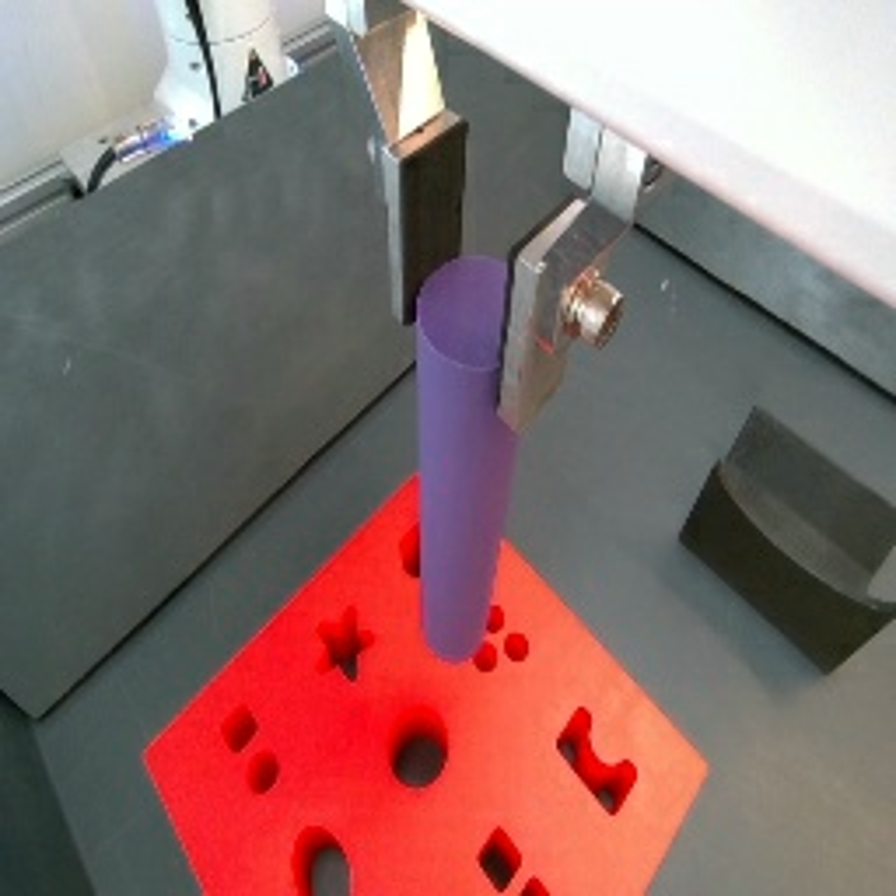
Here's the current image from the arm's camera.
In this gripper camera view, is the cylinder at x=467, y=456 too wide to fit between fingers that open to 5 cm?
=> no
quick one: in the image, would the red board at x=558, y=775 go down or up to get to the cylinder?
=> up
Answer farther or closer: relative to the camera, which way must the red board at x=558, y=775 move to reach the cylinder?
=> closer
